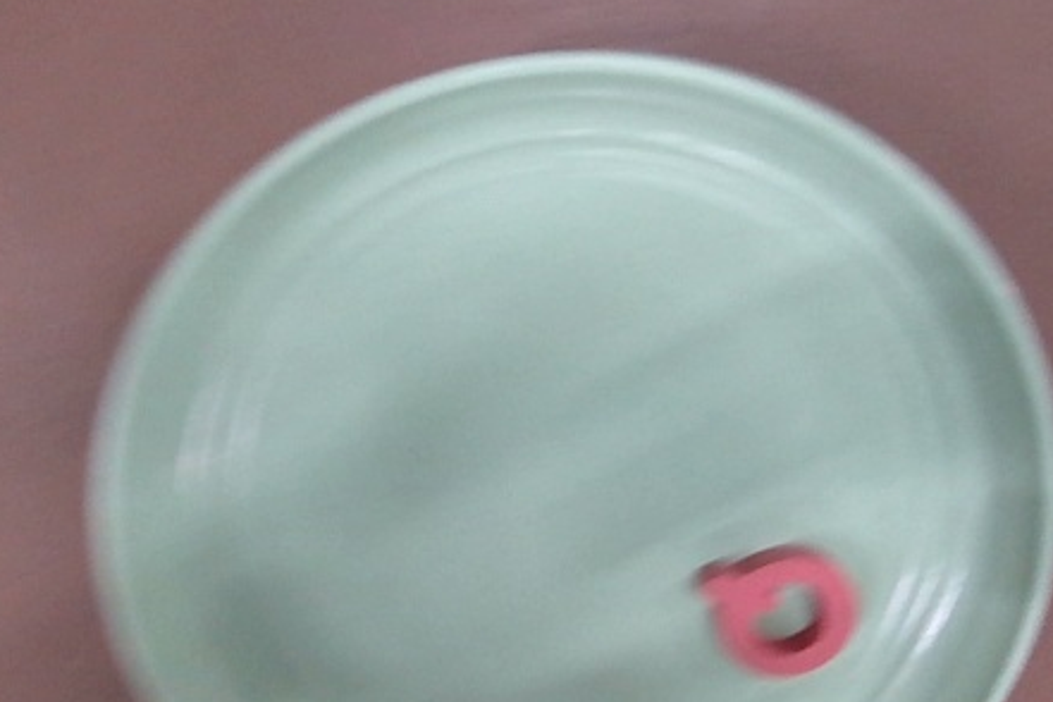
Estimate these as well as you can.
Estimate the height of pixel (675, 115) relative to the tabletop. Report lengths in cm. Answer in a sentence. Relative to the tabletop, the height of pixel (675, 115) is 1.8cm.
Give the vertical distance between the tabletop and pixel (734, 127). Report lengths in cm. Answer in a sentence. Pixel (734, 127) is 1.8cm above the tabletop.
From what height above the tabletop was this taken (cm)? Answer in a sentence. The camera is 19.9cm above the tabletop.
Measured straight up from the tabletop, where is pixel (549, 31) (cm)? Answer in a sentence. Relative to the tabletop, the height of pixel (549, 31) is 0.0cm.
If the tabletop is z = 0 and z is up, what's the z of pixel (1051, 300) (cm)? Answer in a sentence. Relative to the tabletop, the height of pixel (1051, 300) is 0.0cm.
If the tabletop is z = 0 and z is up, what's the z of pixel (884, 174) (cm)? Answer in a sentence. Pixel (884, 174) is 2.4cm above the tabletop.
